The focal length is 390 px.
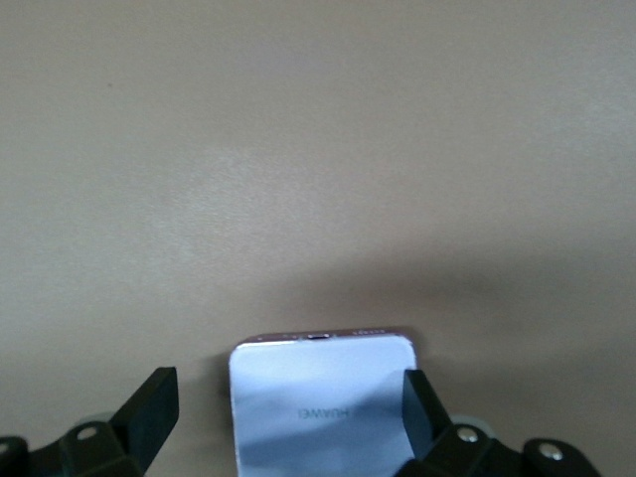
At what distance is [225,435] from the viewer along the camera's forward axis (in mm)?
169

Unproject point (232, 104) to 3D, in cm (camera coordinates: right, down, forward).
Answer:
(-4.0, -6.1, 17.4)

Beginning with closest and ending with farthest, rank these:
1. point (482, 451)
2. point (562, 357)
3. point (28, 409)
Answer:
1. point (482, 451)
2. point (562, 357)
3. point (28, 409)

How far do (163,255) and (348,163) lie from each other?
0.306 feet

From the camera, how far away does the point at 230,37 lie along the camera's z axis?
0.175 m

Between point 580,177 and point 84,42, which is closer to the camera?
point 580,177

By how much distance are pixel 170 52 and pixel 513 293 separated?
0.614ft

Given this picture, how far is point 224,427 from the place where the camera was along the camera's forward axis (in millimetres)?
169

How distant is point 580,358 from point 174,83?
21.4 cm

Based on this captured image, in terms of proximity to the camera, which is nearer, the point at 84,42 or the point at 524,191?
the point at 524,191

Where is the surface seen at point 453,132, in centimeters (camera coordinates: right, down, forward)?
(5.7, -4.6, 16.5)

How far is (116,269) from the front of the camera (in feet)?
0.578

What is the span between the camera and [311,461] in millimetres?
149

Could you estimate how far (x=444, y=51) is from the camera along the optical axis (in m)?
0.166

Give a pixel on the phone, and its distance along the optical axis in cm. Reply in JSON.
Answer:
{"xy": [323, 402], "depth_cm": 14.9}

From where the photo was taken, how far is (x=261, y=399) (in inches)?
5.95

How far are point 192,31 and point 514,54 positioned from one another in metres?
0.144

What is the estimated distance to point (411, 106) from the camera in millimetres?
167
